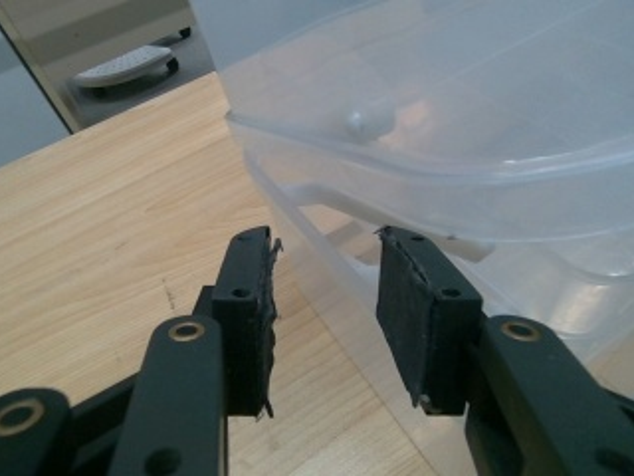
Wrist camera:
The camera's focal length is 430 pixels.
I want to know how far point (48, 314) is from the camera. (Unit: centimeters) about 28.8cm
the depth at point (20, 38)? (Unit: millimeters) about 1106mm
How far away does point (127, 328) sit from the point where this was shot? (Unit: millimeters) about 272mm
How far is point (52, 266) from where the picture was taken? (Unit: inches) about 12.5in
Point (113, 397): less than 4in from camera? yes
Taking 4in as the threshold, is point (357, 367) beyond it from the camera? yes
